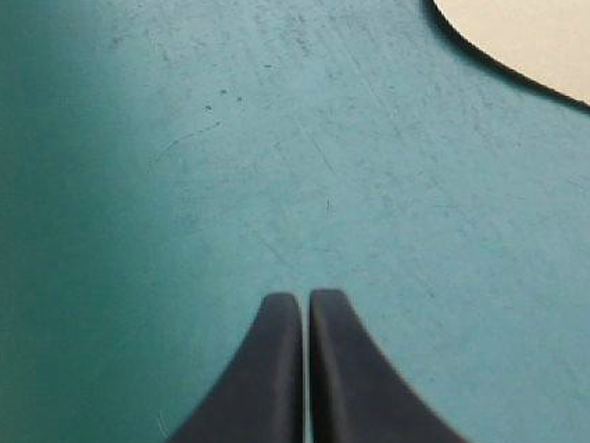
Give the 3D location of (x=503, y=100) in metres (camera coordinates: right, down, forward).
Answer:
(0.107, -0.062, 0.351)

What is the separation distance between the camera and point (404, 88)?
359 mm

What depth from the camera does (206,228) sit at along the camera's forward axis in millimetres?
314

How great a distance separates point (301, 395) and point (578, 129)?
28.0 centimetres

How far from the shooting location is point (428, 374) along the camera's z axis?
27.1 centimetres

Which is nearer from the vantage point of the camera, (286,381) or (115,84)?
(286,381)

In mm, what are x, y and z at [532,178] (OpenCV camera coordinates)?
(111, -20, 322)

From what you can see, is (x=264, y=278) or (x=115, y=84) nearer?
(x=264, y=278)

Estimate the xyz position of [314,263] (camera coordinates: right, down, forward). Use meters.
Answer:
(0.008, 0.018, 0.301)

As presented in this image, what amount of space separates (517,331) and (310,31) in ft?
0.67

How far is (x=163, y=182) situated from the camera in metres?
0.33

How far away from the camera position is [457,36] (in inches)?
15.00

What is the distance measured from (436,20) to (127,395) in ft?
0.86

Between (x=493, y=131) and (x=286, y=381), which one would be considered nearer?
(x=286, y=381)

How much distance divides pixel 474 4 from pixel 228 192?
7.53 inches

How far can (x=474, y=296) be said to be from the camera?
11.36 inches

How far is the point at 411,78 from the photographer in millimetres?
363

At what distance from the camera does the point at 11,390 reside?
0.28m

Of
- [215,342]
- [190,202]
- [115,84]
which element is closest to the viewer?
[215,342]

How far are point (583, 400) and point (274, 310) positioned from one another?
0.639ft

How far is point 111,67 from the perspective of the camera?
0.38 meters

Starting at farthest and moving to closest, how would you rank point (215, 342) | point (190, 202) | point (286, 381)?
point (190, 202), point (215, 342), point (286, 381)
